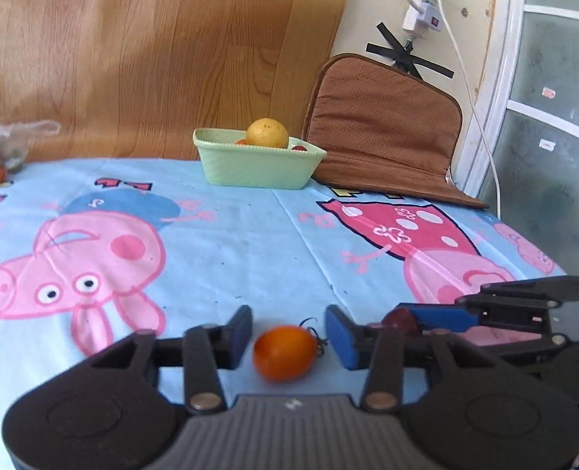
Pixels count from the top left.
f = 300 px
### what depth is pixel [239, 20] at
about 37.0cm

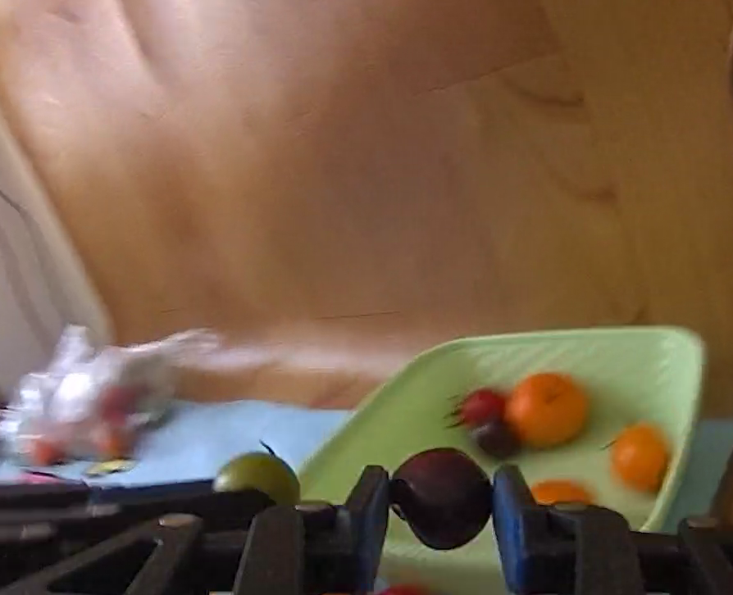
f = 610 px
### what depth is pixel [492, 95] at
about 29.8cm

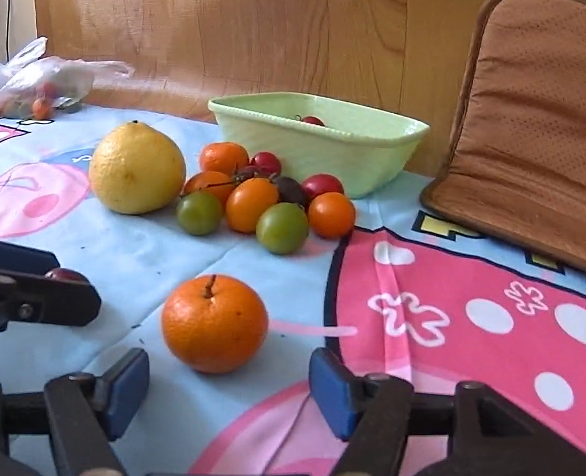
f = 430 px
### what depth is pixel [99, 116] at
about 50.1cm

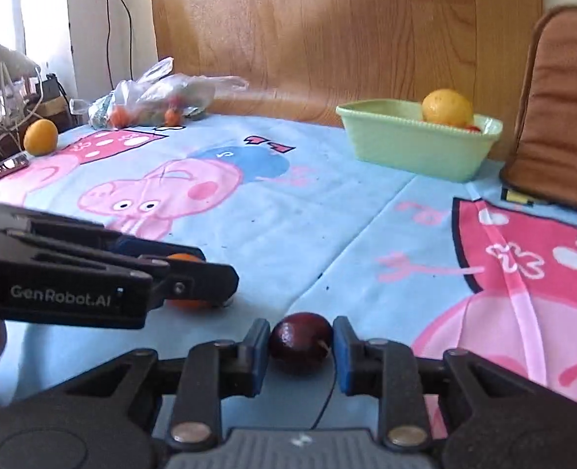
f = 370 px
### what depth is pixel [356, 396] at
about 13.5cm

